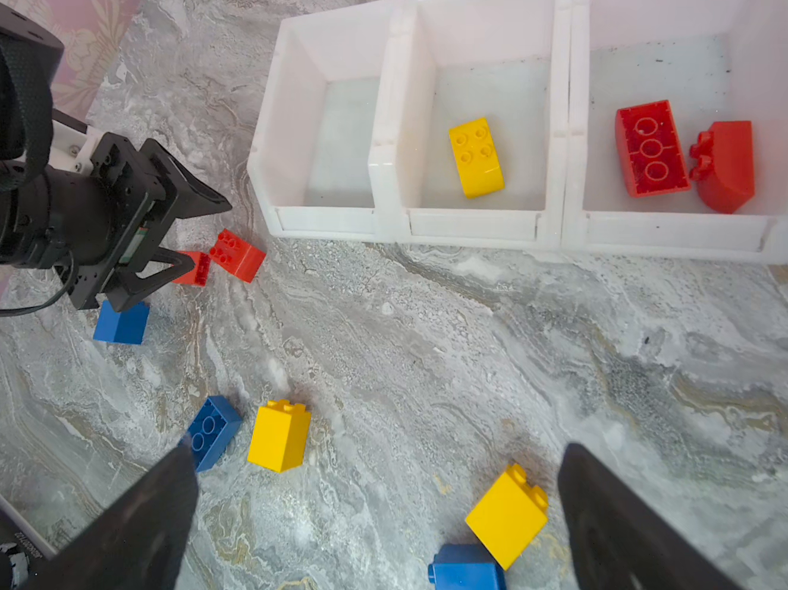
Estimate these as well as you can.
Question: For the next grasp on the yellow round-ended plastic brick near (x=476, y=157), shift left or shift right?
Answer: Right.

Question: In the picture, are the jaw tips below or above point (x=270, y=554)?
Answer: Above.

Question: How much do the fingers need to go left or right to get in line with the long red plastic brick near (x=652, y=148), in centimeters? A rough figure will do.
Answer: Right 20 cm.

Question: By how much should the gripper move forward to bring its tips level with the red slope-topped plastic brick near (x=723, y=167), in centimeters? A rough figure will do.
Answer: 18 cm.

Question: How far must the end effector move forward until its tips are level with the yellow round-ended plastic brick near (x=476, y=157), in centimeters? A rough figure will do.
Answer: 25 cm.

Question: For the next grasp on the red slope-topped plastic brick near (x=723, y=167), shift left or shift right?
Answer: Right.

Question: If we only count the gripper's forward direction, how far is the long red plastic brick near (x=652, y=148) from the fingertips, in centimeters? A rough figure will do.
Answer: 21 cm.

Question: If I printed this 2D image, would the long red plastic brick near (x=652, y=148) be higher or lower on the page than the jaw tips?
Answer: Higher.

